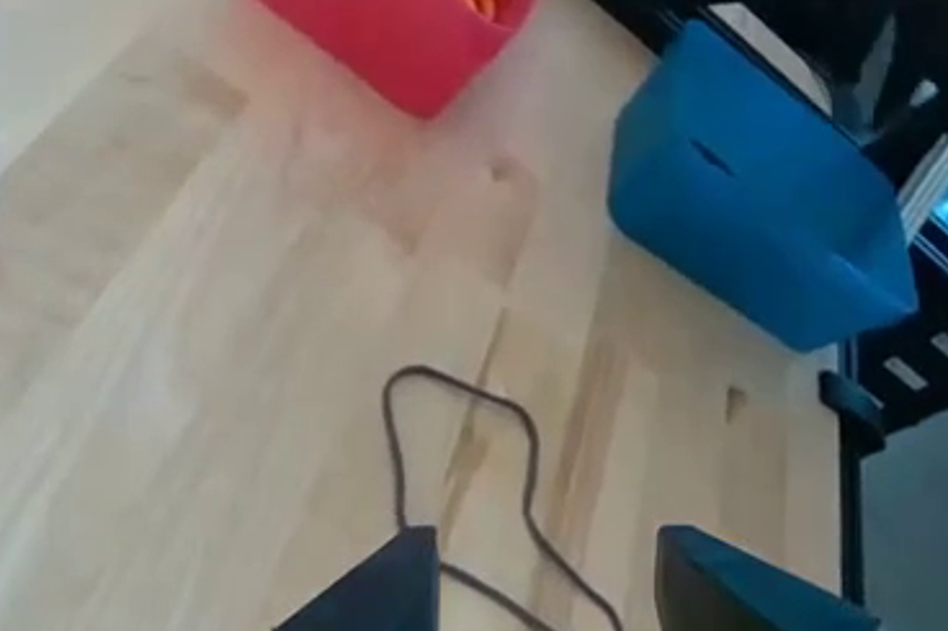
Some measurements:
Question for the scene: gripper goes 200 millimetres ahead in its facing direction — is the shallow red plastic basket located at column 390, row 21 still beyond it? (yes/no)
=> yes
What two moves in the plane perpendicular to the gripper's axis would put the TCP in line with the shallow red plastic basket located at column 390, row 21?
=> 46 millimetres left / 100 millimetres up
